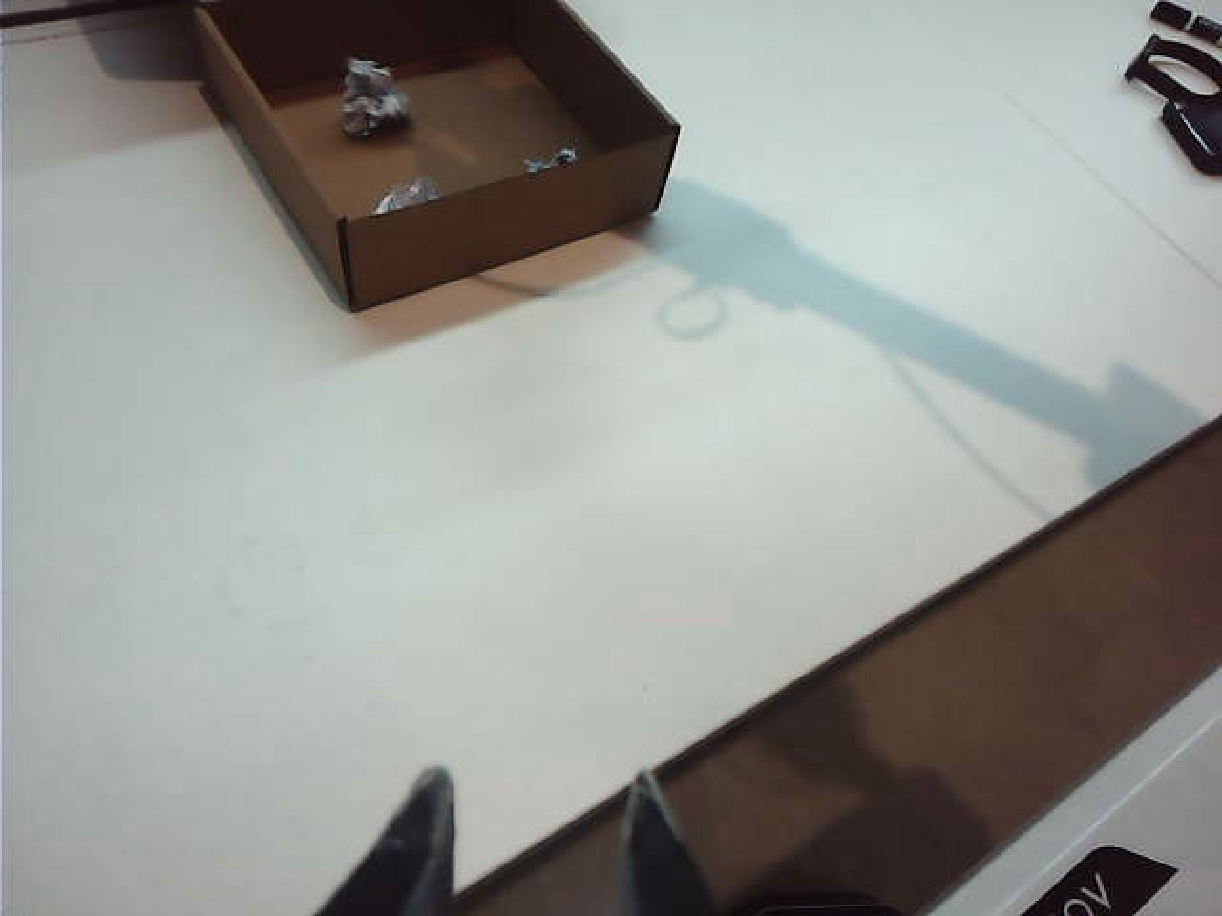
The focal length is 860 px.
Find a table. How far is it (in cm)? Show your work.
Position in the image: (480, 497)
Endpoints: (13, 459), (1153, 456)
Span in pixels = sqrt((1153 - 13)^2 + (459 - 456)^2) = 1140 px
Real span ≈ 59.9 cm
Depth = focal length * real span / span in pixels = 860 * 59.9 / 1140 = 45.2 cm
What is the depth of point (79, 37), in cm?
53.6
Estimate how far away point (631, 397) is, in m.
0.469
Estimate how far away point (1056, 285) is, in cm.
58.6
